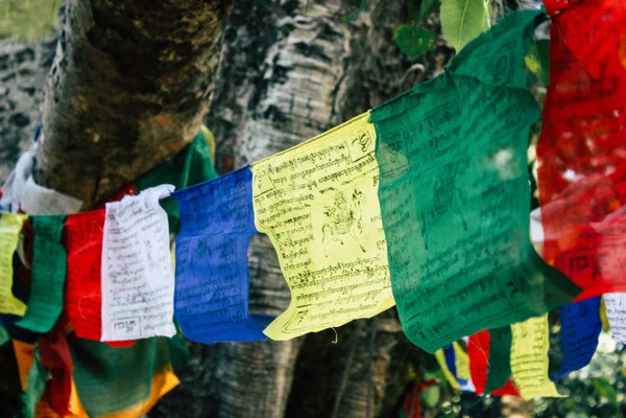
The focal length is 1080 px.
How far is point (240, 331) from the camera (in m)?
1.432
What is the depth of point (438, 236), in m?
1.149
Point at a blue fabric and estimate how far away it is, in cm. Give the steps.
Pixel: (217, 260)
Endpoints: (215, 342), (217, 179)
Size in the image = sqrt((217 - 215)**2 + (342 - 179)**2) = 163 px
Physical size ~ 22.5 cm
Depth = focal length * physical size / size in the image = 1080 * 22.5 / 163 = 149.1 cm
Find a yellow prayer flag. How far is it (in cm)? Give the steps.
Pixel: (324, 228)
Endpoints: (322, 134), (329, 326)
Size in the image = sqrt((329 - 322)**2 + (326 - 134)**2) = 192 px
Physical size ~ 23.1 cm
Depth = focal length * physical size / size in the image = 1080 * 23.1 / 192 = 129.9 cm
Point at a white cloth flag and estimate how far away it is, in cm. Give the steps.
Pixel: (137, 268)
Endpoints: (135, 339), (141, 192)
Size in the image = sqrt((141 - 135)**2 + (339 - 192)**2) = 147 px
Physical size ~ 22.0 cm
Depth = focal length * physical size / size in the image = 1080 * 22.0 / 147 = 161.6 cm
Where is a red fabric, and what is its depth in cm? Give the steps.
Pixel: (86, 275)
Endpoints: (82, 212), (89, 339)
Size in the image = sqrt((89 - 82)**2 + (339 - 212)**2) = 127 px
Physical size ~ 20.5 cm
Depth = focal length * physical size / size in the image = 1080 * 20.5 / 127 = 174.3 cm
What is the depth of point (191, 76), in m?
1.741
